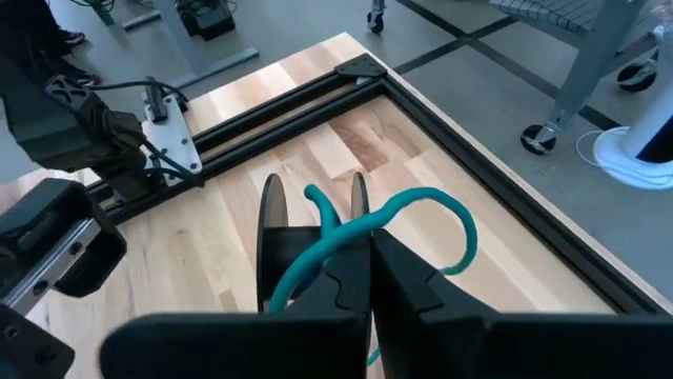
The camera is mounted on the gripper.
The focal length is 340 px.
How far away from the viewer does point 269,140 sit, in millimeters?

Roughly 471 millimeters.

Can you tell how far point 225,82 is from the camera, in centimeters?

Estimated at 193.3 centimeters.

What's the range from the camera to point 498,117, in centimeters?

Point 498,117 sits about 148.6 centimeters away.

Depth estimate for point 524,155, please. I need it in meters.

About 1.353 meters.

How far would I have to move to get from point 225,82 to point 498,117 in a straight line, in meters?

approx 1.446 meters

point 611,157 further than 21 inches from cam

Yes

